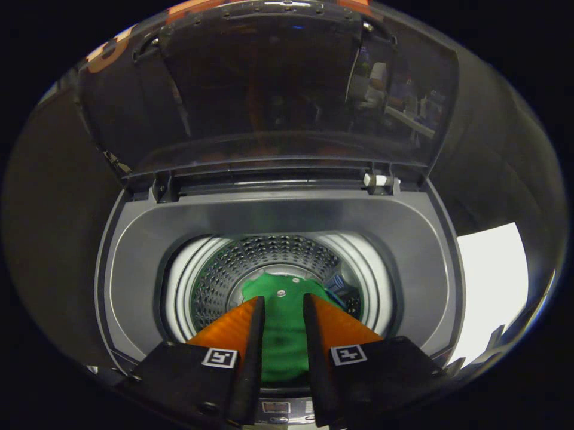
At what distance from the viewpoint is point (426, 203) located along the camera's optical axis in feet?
0.559

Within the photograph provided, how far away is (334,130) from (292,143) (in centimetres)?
4.1

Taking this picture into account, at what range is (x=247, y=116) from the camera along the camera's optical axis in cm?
14.7

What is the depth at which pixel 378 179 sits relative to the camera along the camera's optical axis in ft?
0.565

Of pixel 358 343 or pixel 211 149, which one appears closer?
pixel 358 343

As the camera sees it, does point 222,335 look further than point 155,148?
No

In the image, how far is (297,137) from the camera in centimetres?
16.5

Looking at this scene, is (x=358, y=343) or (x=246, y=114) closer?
(x=358, y=343)

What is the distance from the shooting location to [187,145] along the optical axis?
0.163 meters

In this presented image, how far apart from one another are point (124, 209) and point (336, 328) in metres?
0.246

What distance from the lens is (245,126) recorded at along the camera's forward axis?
0.155 meters

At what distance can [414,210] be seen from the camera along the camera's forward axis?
0.536ft

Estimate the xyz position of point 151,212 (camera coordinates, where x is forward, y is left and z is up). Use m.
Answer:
(0.170, 0.141, 0.005)

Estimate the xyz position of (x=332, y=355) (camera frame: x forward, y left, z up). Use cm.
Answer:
(6.2, -2.0, -7.0)

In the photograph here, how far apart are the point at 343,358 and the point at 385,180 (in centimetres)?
17.3

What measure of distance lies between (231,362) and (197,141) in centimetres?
19.5

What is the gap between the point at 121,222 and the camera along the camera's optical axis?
6.17 inches

